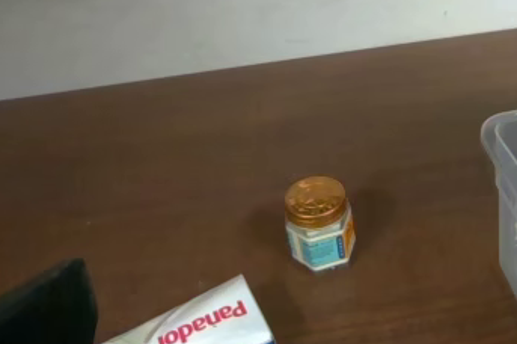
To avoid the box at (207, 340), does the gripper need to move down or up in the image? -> up
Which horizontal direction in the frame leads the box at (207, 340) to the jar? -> right
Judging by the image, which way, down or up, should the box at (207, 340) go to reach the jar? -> up
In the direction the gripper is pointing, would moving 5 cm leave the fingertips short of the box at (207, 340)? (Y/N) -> Y
